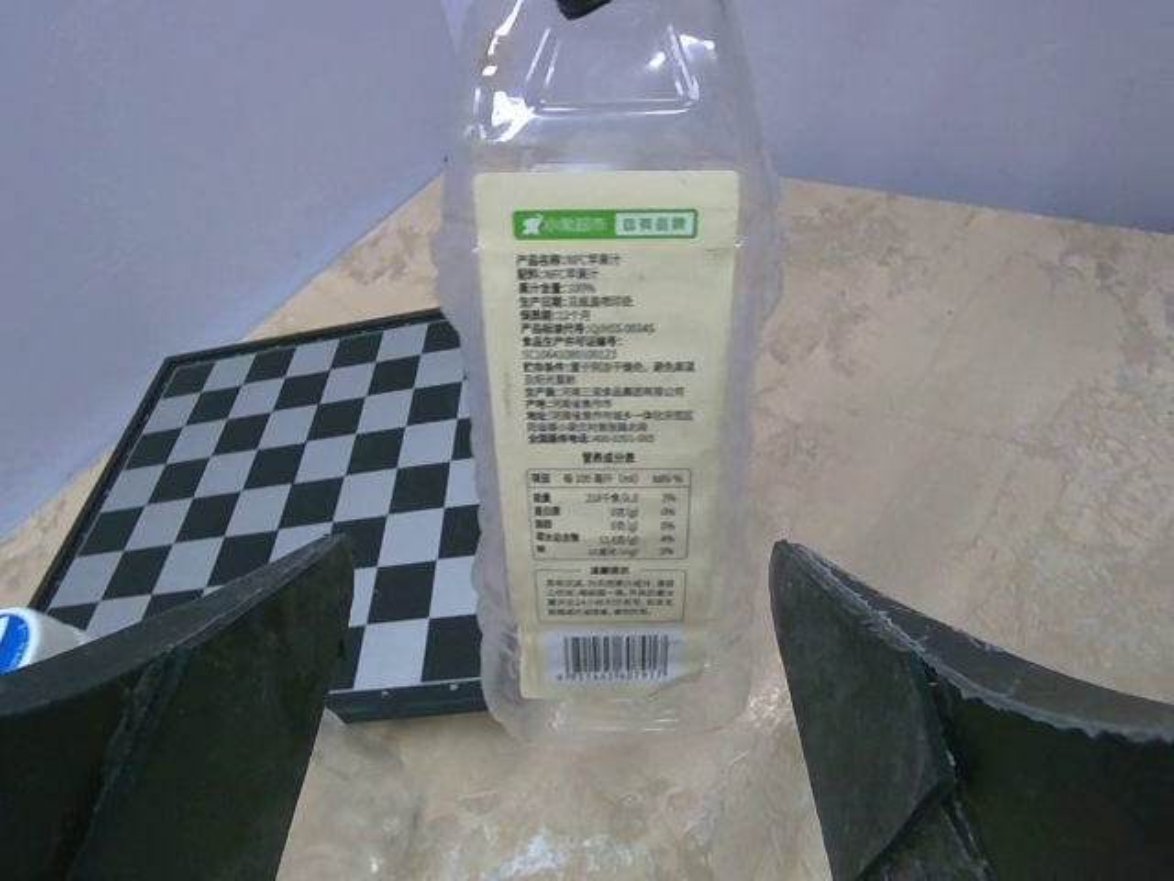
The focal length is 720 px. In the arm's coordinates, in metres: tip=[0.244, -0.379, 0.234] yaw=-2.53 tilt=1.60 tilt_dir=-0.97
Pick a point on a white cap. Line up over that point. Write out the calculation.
White cap: pixel (33, 637)
Spot straight below the gripper: (690, 845)
Offset right in the image ~ -0.132 m
Offset up in the image ~ 0.001 m
Image right, in the arm's axes = (cos(yaw), sin(yaw)) = (cos(-2.53), sin(-2.53)) = (-0.819, -0.574)
Image up, in the arm's axes = (-sin(yaw), cos(yaw)) = (0.574, -0.819)
Move = offset right * image right + offset up * image up = -0.132 * (-0.819, -0.574) + 0.001 * (0.574, -0.819) = (0.109, 0.075) m
Goal = tip + move = (0.244, -0.379) + (0.109, 0.075) = (0.353, -0.304) m
Distance to move = sqrt(0.109**2 + 0.075**2) = 0.132 m
Lined up already (within 0.02 m)? 0.132 >= 0.02, so no
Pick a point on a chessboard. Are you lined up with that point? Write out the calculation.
Chessboard: pixel (270, 445)
Spot straight below the gripper: (690, 845)
Offset right in the image ~ -0.257 m
Offset up in the image ~ 0.254 m
Image right, in the arm's axes = (cos(yaw), sin(yaw)) = (cos(-2.53), sin(-2.53)) = (-0.819, -0.574)
Image up, in the arm's axes = (-sin(yaw), cos(yaw)) = (0.574, -0.819)
Move = offset right * image right + offset up * image up = -0.257 * (-0.819, -0.574) + 0.254 * (0.574, -0.819) = (0.356, -0.061) m
Goal = tip + move = (0.244, -0.379) + (0.356, -0.061) = (0.600, -0.440) m
Distance to move = sqrt(0.356**2 + (-0.061)**2) = 0.361 m
Lined up (within 0.02 m)? 0.361 >= 0.02, so no
